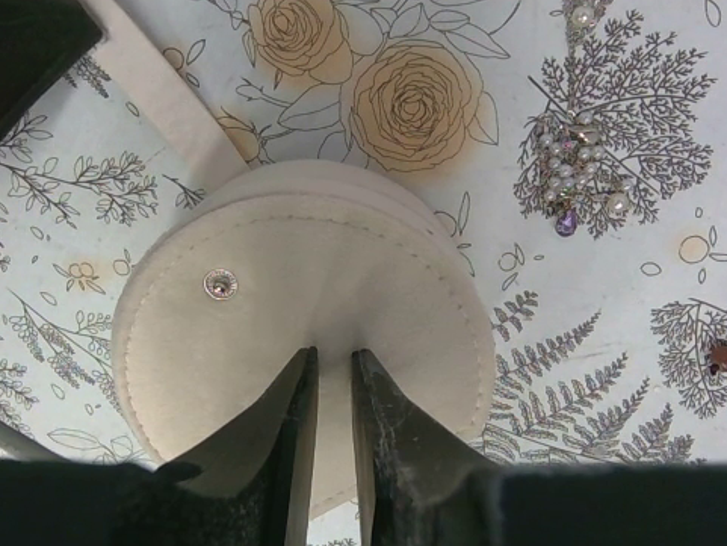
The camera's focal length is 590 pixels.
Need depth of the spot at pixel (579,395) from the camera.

Its depth is about 8.1 in.

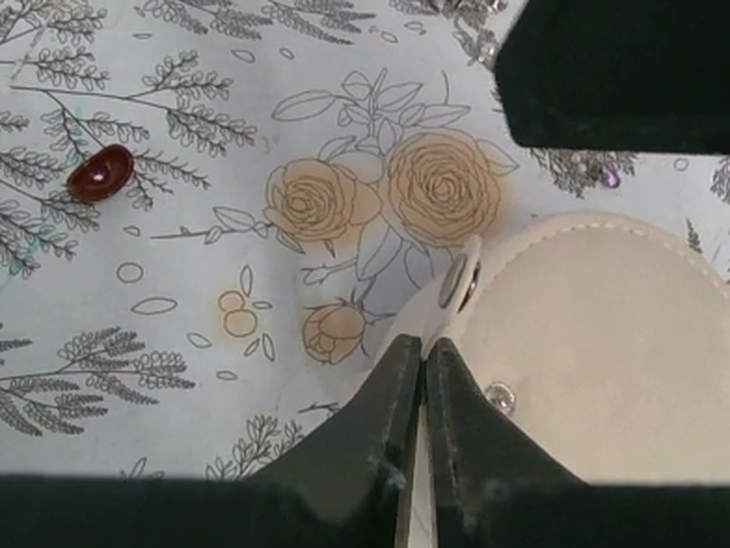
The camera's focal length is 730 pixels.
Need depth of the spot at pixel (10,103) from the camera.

Its depth is about 8.1 in.

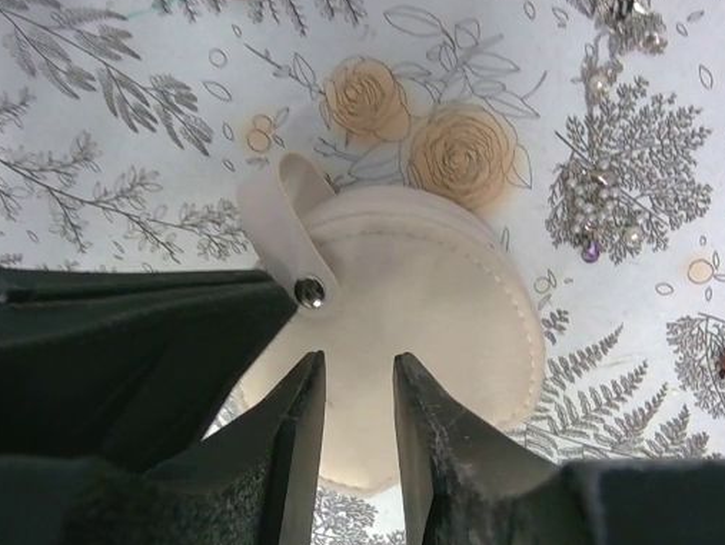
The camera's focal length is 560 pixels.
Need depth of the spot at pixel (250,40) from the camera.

Its depth is about 8.0 in.

